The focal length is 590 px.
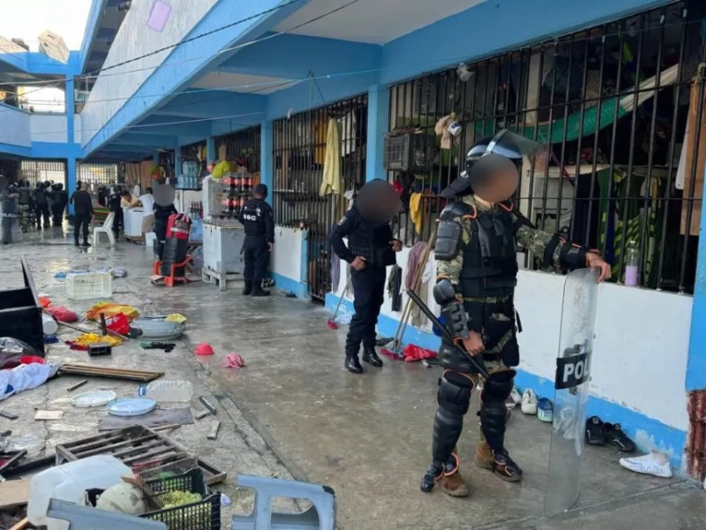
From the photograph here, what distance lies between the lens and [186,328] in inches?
286

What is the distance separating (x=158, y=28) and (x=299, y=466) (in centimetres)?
794

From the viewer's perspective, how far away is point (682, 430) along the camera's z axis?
368 centimetres

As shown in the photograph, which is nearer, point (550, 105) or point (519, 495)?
point (519, 495)

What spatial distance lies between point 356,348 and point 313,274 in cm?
353

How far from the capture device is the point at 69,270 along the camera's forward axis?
1173 cm

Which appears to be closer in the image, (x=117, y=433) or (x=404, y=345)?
(x=117, y=433)

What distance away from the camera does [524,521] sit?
3.12 metres

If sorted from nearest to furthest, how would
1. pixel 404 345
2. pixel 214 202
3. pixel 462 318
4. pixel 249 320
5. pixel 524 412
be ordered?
pixel 462 318
pixel 524 412
pixel 404 345
pixel 249 320
pixel 214 202

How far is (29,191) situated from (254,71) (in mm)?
19391

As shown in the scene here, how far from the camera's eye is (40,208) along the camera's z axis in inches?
913

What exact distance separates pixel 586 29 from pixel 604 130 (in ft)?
2.98

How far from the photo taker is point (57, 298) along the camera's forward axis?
8.95 metres

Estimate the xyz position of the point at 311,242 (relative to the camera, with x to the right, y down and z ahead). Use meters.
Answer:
(-0.64, -0.35, 9.20)

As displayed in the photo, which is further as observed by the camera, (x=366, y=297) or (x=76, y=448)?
(x=366, y=297)

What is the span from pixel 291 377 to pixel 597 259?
309 centimetres

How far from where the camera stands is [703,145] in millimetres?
3867

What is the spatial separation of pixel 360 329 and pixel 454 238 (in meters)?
2.47

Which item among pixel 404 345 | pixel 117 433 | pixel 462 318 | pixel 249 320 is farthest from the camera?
pixel 249 320

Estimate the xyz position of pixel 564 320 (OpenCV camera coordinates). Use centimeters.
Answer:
(110, 29, 307)

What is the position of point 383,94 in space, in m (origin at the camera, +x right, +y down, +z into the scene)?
(0.37, -2.05, 7.10)

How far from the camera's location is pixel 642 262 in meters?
4.39

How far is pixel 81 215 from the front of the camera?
16703mm
